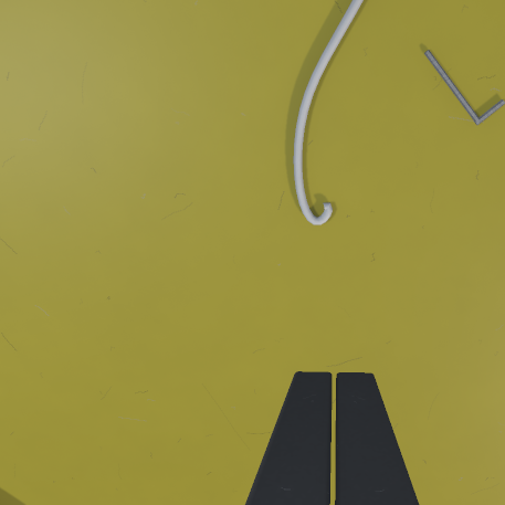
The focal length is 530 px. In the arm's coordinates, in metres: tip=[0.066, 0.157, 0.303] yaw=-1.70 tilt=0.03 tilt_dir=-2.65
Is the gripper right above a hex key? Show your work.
Hex key: at (459, 94)
Spot straight below the gripper: (330, 140)
Gap right in the picture ~ 0.084 m
Gap up in the picture ~ 0.031 m
Picture right, in the arm's axes = (cos(yaw), sin(yaw)) = (cos(-1.70), sin(-1.70)) = (-0.129, -0.992)
Picture up, in the arm's axes = (-sin(yaw), cos(yaw)) = (0.992, -0.129)
Move = gap right * picture right + gap up * picture up = 0.084 * (-0.129, -0.992) + 0.031 * (0.992, -0.129) = (0.020, -0.087) m
Target = tip + move = (0.066, 0.157) + (0.020, -0.087) = (0.086, 0.070) m
Distance to move = sqrt(0.020**2 + (-0.087)**2) = 0.089 m
Lined up (within 0.02 m)? 0.089 >= 0.02, so no
